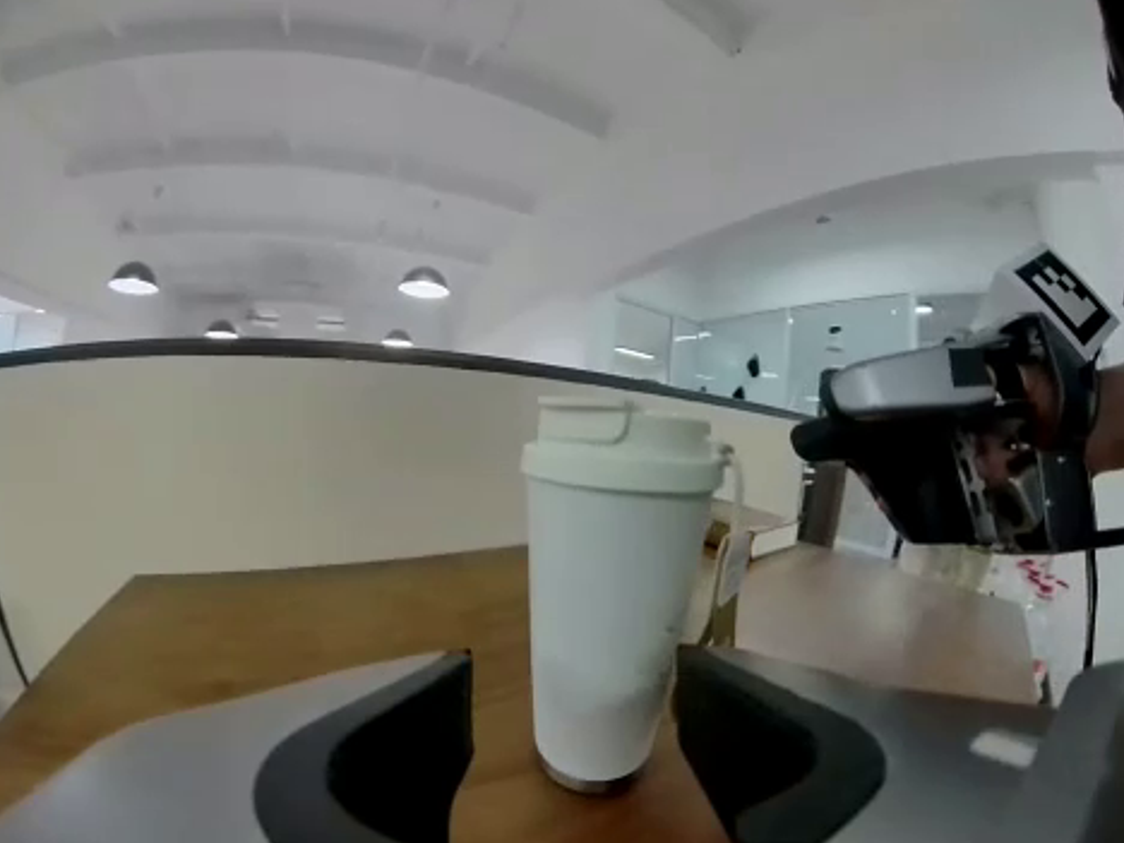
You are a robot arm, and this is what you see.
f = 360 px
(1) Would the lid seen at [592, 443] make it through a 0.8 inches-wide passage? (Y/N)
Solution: N
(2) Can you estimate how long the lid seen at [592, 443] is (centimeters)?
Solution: 6.9 centimeters
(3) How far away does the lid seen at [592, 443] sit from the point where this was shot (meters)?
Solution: 0.126 meters
